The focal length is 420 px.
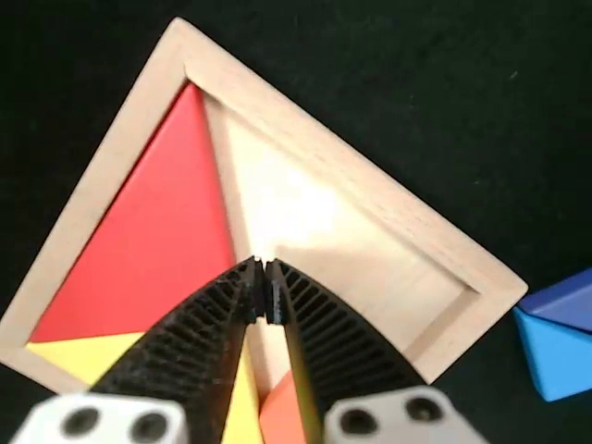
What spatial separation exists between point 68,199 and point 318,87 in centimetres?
8.3

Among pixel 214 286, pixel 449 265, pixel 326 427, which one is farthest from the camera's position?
pixel 449 265

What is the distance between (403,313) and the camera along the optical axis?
0.476 feet

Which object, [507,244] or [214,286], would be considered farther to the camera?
[507,244]

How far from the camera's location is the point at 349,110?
0.125 meters

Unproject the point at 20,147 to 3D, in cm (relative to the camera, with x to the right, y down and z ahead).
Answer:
(-8.1, -2.0, 12.6)

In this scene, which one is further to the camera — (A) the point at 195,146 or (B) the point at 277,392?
(B) the point at 277,392

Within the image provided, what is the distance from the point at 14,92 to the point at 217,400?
0.103 metres

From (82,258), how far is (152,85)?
5.8 centimetres

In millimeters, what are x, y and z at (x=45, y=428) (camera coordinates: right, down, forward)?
(-41, 36, 71)

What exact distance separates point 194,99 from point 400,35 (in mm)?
61

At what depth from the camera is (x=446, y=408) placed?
2.98 inches

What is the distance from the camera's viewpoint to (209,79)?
0.384 feet

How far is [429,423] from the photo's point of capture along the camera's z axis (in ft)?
0.243

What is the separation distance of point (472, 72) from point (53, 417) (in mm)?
130

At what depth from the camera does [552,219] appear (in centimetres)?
13.5

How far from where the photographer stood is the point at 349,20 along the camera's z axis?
0.387 ft

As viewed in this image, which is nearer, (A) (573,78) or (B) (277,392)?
(A) (573,78)

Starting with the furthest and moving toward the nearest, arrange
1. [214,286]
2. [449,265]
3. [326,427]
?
[449,265], [214,286], [326,427]

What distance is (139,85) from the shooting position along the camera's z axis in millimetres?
117

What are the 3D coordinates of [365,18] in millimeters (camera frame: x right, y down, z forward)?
(21, -55, 118)

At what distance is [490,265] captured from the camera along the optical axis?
5.30 inches
